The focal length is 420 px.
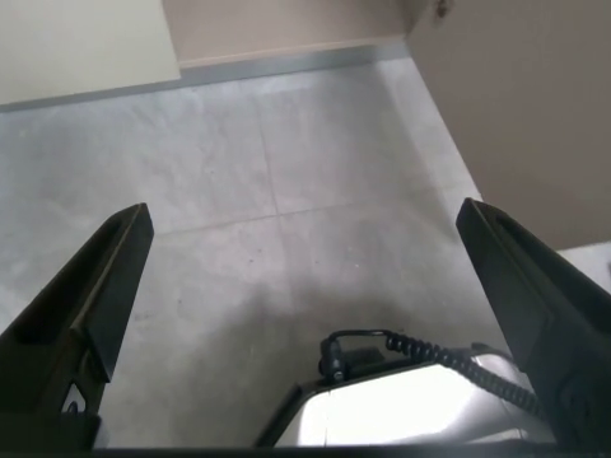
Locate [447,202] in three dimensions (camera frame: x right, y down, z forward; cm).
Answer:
(26.0, -4.9, 78.9)

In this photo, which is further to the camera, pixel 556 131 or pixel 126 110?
pixel 126 110

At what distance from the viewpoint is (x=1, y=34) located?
1.502 ft

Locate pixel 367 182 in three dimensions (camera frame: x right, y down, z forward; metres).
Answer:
(0.111, -0.086, 0.775)

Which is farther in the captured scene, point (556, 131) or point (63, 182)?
point (63, 182)

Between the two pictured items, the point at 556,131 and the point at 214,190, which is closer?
the point at 556,131

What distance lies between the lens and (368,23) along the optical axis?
685 mm

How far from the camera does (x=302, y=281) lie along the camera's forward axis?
71.7 cm

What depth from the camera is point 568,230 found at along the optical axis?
52.8cm

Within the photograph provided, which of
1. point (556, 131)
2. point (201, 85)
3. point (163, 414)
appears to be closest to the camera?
point (556, 131)

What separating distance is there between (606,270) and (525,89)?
0.48 meters

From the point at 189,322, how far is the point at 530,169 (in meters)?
0.55

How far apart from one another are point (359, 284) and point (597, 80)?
428 millimetres

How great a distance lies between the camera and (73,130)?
0.71 metres

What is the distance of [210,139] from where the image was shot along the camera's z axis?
744mm

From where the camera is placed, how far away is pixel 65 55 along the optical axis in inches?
20.40

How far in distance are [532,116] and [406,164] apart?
10.90 inches

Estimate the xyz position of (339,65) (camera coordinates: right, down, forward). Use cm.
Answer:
(6.2, -31.1, 79.6)

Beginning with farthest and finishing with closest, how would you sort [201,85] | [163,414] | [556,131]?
[201,85], [163,414], [556,131]

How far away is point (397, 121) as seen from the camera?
0.81m

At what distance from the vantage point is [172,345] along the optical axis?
0.67 meters

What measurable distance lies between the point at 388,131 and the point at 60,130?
1.960 ft

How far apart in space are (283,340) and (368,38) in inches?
20.02
